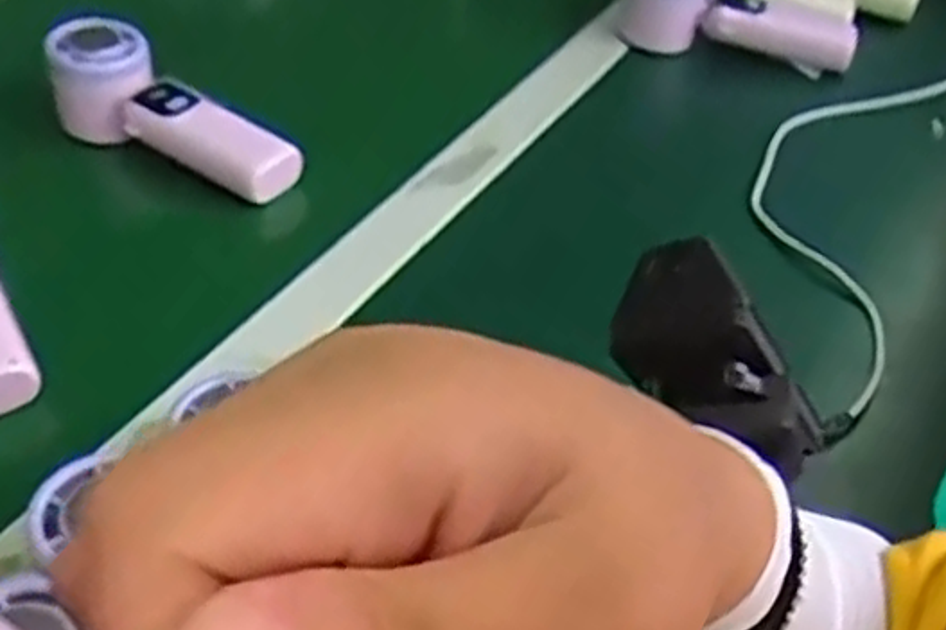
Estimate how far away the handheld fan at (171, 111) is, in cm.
63.6
